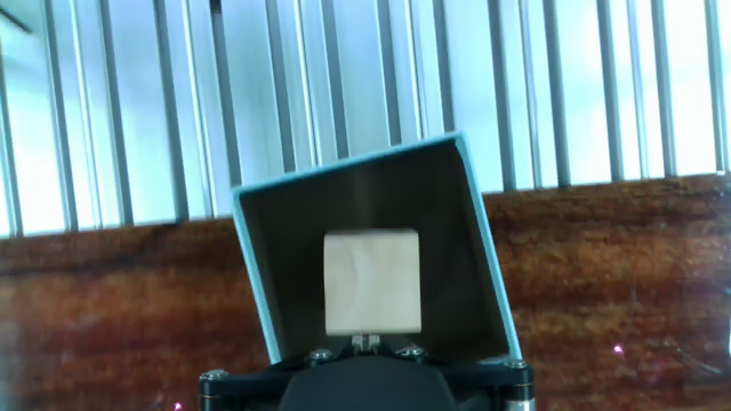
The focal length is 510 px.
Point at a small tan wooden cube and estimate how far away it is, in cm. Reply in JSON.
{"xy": [371, 257], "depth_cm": 32.1}
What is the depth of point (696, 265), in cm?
39.0
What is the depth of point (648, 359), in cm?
39.2
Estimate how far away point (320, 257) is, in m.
0.374
